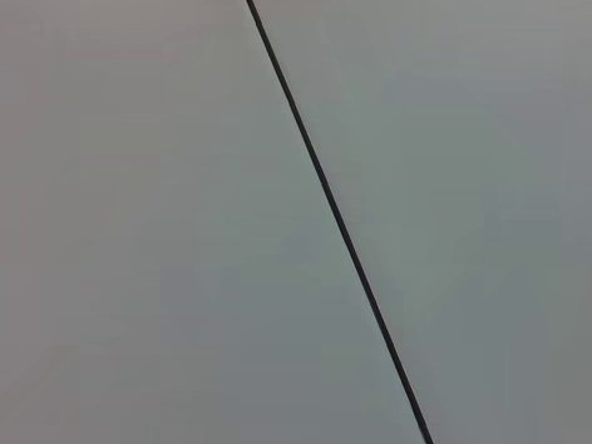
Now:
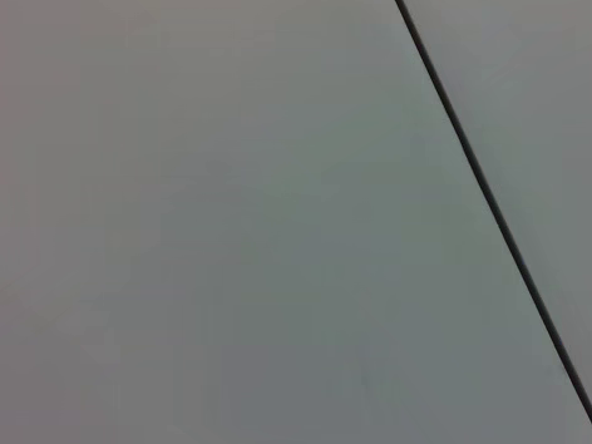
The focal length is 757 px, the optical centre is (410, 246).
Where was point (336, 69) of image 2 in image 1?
[306, 331]
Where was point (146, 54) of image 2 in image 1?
[142, 314]
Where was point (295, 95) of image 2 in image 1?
[268, 354]
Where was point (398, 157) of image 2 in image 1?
[355, 412]
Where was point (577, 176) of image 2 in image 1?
[511, 437]
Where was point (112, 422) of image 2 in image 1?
out of view
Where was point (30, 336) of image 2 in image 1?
out of view
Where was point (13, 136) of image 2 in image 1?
[19, 384]
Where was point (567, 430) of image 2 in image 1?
out of view
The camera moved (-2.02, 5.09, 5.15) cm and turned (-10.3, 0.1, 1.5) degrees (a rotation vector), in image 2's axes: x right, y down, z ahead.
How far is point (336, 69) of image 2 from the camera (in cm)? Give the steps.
In image 1: (306, 331)
Lens distortion: small
Without the rotation = (306, 331) rotated by (10.3, -0.1, -1.5) degrees = (306, 197)
Parallax in y = 197 − 69 = 128 px
Pixels from centre = 197 − 246 = -49 px
Depth = (focal length × move down − pixels from centre × move ahead) / parallax = (757 × 5.09 − (-49) × 5.15) / 128 = (3853.13 − (-252.35)) / 128 = 4105.48 / 128 = 32.1 cm
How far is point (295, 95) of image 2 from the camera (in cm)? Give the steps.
In image 1: (268, 354)
Lens distortion: small
Without the rotation = (268, 354) rotated by (10.3, -0.1, -1.5) degrees = (269, 221)
Parallax in y = 221 − 95 = 126 px
Pixels from centre = 221 − 246 = -25 px
Depth = (focal length × move down − pixels from centre × move ahead) / parallax = (757 × 5.09 − (-25) × 5.15) / 126 = (3853.13 − (-128.75)) / 126 = 3981.88 / 126 = 31.6 cm
